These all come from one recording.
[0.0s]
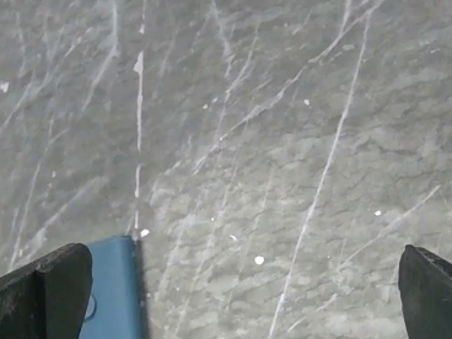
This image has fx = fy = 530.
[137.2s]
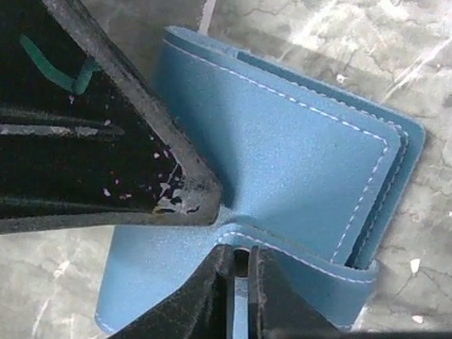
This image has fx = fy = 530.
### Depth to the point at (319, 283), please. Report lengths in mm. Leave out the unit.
143

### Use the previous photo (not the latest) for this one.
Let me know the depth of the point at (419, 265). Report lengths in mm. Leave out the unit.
124

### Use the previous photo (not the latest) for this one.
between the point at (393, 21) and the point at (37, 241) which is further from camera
point at (37, 241)

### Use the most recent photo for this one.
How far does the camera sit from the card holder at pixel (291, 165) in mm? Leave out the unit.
142

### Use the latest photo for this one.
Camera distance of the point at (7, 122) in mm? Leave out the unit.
116

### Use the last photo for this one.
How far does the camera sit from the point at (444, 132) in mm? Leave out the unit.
140

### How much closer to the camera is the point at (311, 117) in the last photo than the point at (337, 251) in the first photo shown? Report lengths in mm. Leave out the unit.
249

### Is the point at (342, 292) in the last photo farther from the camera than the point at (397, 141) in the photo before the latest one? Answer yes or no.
No

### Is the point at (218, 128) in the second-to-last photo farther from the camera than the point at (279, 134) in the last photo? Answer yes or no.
Yes

